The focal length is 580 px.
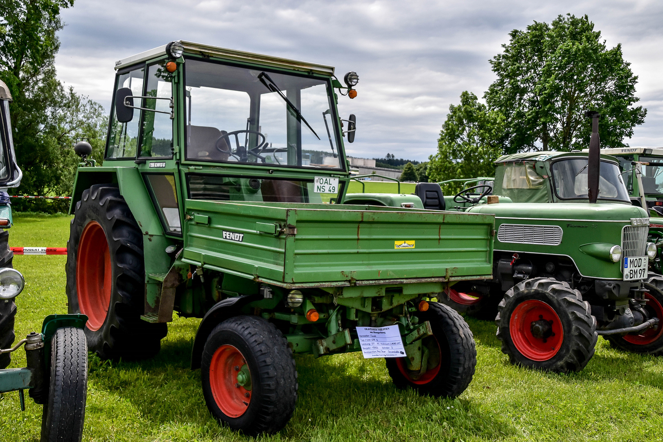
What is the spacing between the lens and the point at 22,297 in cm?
736

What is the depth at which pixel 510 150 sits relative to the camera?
84.4ft

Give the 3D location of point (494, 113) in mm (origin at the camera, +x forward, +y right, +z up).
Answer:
(26156, 7357, 4834)

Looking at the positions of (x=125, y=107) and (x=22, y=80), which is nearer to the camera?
(x=125, y=107)

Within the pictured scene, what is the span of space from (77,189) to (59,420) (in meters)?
3.30

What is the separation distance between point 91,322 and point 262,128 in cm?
234

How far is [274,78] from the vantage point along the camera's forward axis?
501cm

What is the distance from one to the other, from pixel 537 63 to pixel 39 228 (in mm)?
21331

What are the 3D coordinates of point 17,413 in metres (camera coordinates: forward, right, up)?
(3.68, -1.99, -1.22)

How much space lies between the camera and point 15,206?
24391 millimetres

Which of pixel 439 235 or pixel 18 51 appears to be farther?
pixel 18 51

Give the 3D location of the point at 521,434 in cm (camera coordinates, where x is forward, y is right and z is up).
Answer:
(374, 122, -137)

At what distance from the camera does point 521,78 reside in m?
26.0

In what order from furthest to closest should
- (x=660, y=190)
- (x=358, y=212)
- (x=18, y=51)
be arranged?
1. (x=18, y=51)
2. (x=660, y=190)
3. (x=358, y=212)

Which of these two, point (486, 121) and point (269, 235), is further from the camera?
point (486, 121)

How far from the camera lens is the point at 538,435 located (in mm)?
3754

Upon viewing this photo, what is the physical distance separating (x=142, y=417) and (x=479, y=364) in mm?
3071

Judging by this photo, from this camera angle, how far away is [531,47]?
26.4 meters

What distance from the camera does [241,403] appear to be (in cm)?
363

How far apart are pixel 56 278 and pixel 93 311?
13.6ft

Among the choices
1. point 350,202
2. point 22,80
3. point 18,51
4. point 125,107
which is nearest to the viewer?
point 125,107

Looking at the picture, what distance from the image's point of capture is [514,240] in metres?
6.35

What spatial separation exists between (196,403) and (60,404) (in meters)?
1.37
